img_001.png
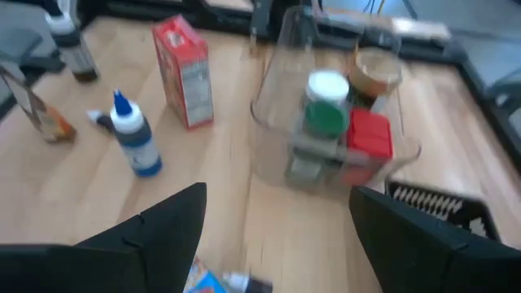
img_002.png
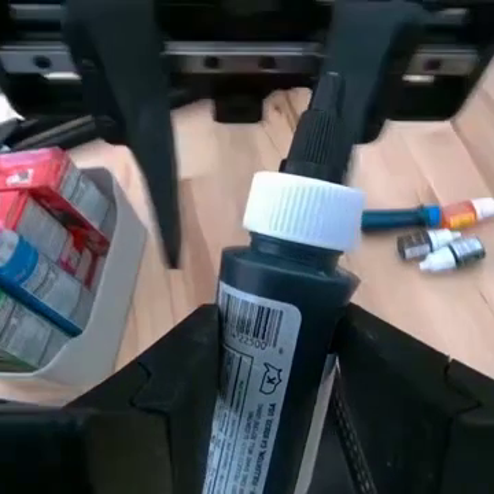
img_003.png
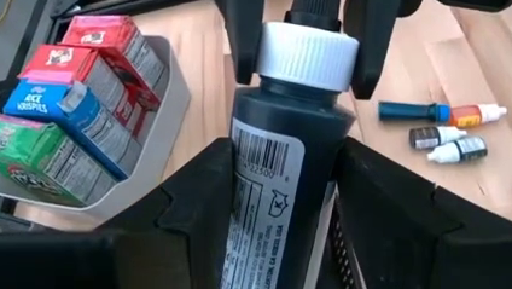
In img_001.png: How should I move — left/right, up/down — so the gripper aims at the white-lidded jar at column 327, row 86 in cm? Right 6.3 centimetres, then up 1.9 centimetres.
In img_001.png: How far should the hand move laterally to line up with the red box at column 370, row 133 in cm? Right 10.9 centimetres.
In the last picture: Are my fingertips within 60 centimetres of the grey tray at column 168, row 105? Yes.
